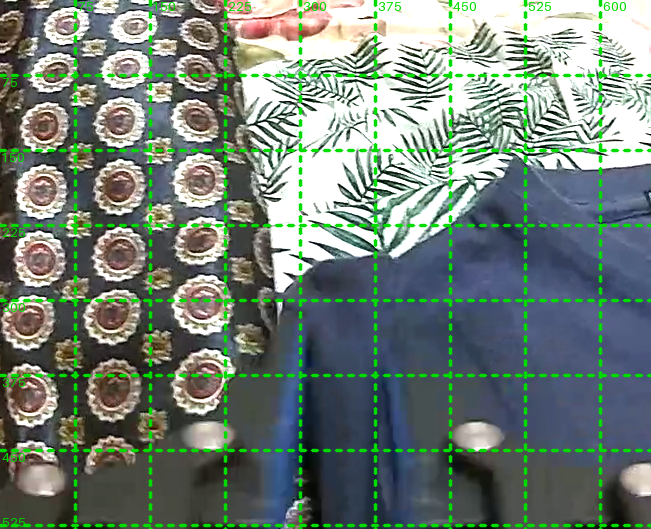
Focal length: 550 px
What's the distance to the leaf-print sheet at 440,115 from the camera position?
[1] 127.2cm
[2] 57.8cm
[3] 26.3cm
[2]
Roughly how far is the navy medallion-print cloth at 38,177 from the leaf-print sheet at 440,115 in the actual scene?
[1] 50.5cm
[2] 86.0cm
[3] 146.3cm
[1]
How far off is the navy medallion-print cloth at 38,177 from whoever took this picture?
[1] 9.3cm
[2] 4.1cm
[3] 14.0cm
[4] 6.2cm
[3]
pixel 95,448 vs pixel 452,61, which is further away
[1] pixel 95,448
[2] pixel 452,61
[2]
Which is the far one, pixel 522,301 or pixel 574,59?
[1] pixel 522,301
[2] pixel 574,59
[2]
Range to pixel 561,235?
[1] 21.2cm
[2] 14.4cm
[1]
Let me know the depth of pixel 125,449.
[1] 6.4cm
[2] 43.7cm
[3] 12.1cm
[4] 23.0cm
[3]
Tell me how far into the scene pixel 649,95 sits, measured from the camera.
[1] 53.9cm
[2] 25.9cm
[1]
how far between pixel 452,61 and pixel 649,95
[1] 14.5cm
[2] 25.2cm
[2]
